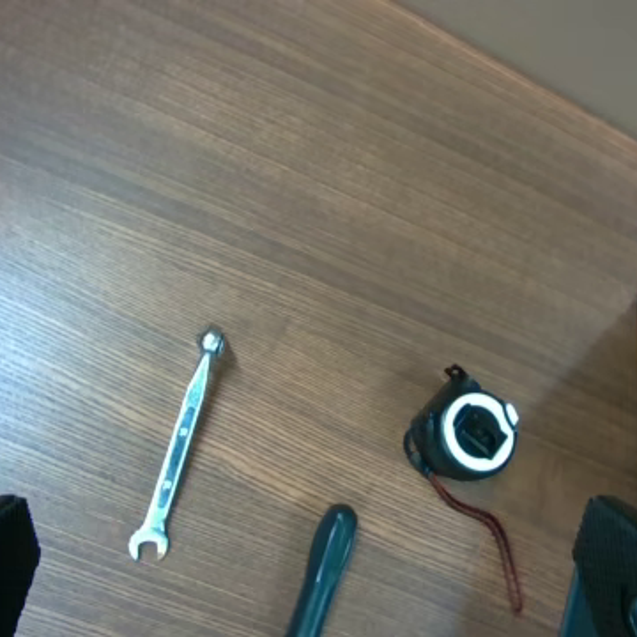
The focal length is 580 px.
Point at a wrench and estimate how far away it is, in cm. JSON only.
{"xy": [151, 533], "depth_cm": 30.4}
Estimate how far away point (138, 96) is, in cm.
37.9
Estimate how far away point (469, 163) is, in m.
0.43
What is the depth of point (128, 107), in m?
0.38
